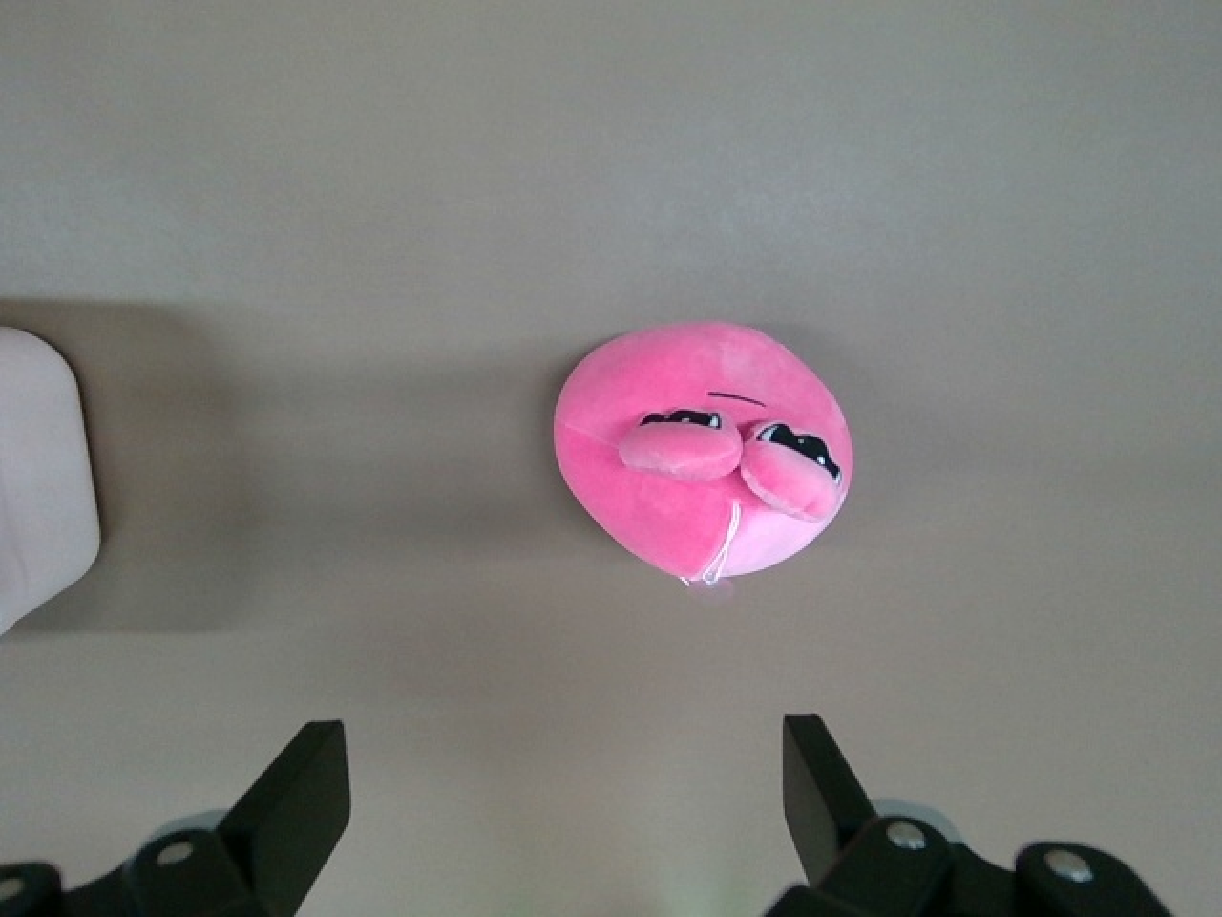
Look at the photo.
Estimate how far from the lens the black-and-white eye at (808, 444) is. 38.4 centimetres
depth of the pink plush 35.6 centimetres
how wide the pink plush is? 16.7 centimetres
